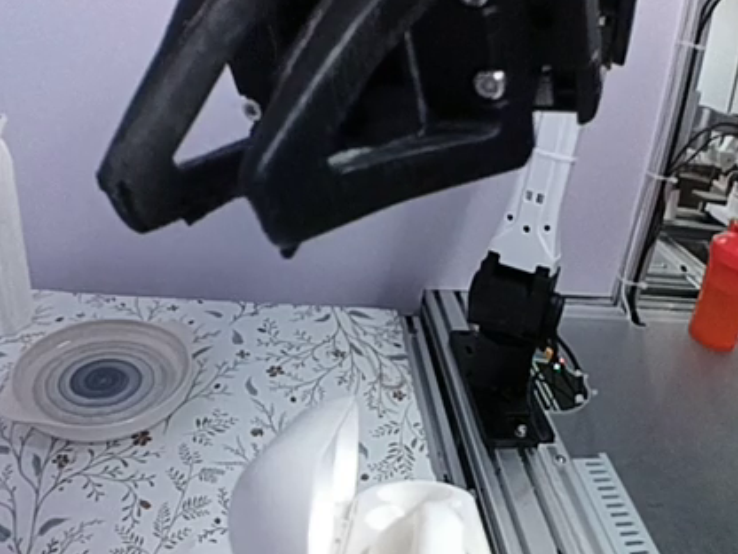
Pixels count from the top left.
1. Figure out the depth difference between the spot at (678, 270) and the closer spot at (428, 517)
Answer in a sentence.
The gap is 88.2 cm.
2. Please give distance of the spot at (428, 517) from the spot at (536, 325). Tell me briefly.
Roughly 47.4 cm.
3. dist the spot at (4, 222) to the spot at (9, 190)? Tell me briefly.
Roughly 3.4 cm in a straight line.
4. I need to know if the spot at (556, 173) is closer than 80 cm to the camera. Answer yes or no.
Yes.
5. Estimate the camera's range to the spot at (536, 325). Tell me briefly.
Approximately 53.0 cm.
